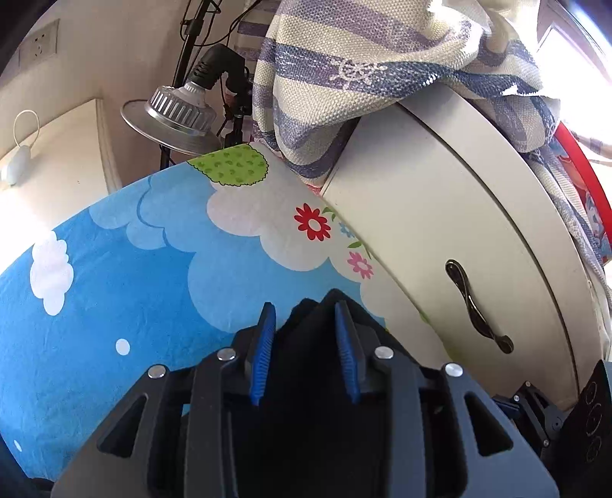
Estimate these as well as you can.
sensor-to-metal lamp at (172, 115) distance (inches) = 9.2
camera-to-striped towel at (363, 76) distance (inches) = 4.7
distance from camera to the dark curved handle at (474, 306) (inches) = 6.5
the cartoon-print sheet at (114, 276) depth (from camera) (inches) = 5.5
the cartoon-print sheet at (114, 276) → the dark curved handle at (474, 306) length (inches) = 11.9
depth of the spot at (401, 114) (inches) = 6.1
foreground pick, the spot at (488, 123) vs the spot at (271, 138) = spot at (488, 123)
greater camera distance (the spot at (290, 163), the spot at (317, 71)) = spot at (290, 163)
